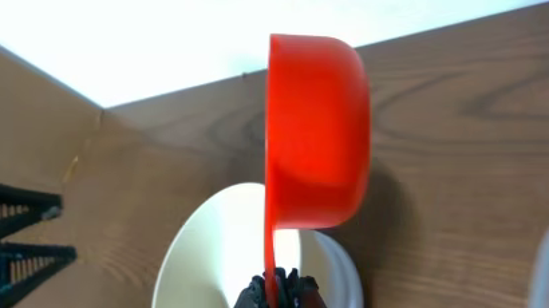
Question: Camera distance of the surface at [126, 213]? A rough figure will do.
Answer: roughly 29 inches

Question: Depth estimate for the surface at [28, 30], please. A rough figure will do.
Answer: roughly 31 inches

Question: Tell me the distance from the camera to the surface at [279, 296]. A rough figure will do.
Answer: roughly 3 inches

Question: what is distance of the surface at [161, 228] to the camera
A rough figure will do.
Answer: roughly 25 inches

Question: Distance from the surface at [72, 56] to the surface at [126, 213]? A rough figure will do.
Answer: roughly 13 inches

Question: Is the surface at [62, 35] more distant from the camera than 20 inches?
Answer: yes

